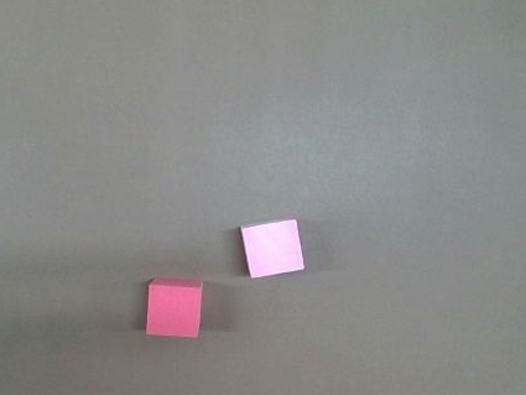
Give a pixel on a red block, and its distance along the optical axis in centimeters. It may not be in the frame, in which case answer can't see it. <175, 307>, 55.9 centimeters
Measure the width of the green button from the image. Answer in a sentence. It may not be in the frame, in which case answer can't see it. can't see it
